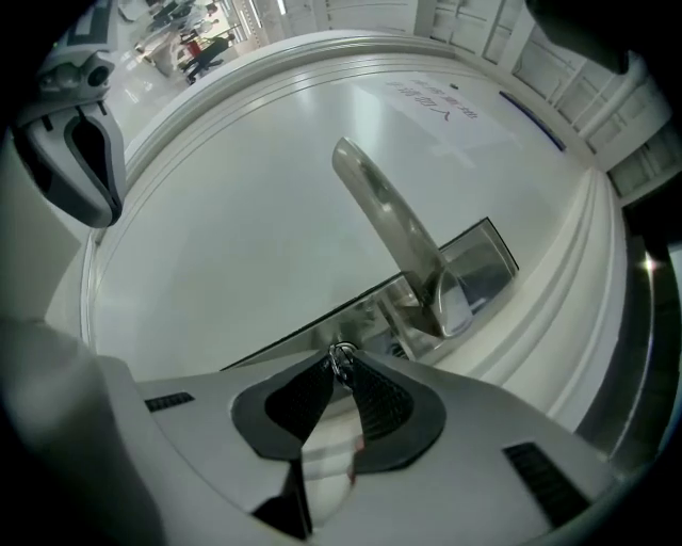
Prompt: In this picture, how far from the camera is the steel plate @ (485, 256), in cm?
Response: ~12.7 centimeters

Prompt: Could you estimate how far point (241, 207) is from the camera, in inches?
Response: ~6.7 inches

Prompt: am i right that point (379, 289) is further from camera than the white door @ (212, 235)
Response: no

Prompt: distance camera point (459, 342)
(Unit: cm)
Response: ~11.7 centimeters

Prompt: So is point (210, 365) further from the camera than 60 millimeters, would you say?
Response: yes

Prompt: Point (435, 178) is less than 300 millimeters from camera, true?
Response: yes

